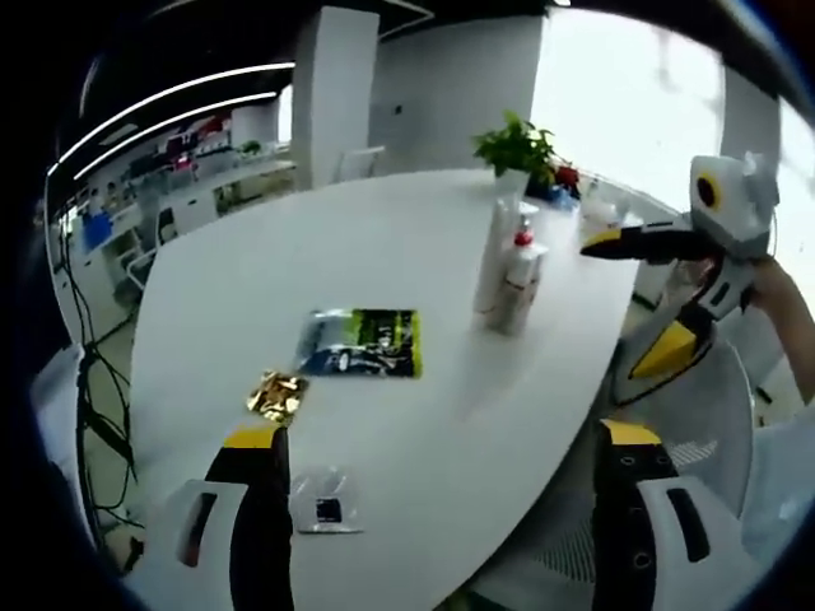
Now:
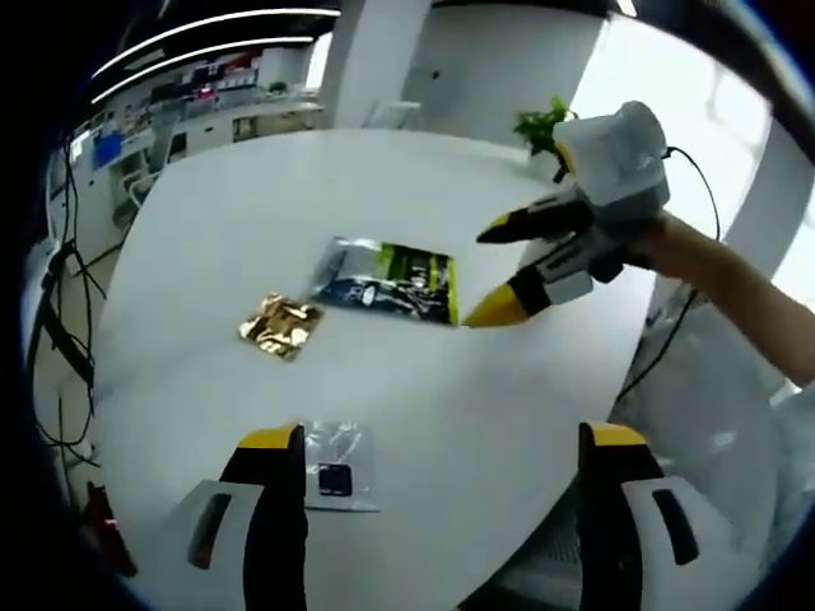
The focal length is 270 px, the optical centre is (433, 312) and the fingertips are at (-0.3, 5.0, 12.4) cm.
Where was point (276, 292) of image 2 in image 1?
[270, 369]
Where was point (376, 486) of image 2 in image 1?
[360, 514]
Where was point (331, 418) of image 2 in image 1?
[322, 465]
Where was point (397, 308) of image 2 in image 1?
[367, 370]
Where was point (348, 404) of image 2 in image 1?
[334, 453]
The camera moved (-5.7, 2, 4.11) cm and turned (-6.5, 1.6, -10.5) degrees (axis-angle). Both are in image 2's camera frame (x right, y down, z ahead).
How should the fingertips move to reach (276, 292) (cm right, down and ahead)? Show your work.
Match in image 1: (270, 369)
Lens distortion: too large to triangulate
Depth by eye ≈ 24.0 cm
Right of the camera ≈ -15.9 cm
Down from the camera ≈ -2.1 cm
Offset = (right, down, depth) − fingertips = (-15.9, -2.1, 24.0) − (-0.3, 5.0, 12.4) = (-15.6, -7.1, 11.6) cm
Between the fingers? no
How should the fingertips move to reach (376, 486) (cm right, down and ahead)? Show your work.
Match in image 1: (360, 514)
Lens distortion: too large to triangulate
Depth by eye ≈ 15.0 cm
Right of the camera ≈ -3.9 cm
Down from the camera ≈ 11.6 cm
Offset = (right, down, depth) − fingertips = (-3.9, 11.6, 15.0) − (-0.3, 5.0, 12.4) = (-3.6, 6.6, 2.6) cm
Between the fingers? no
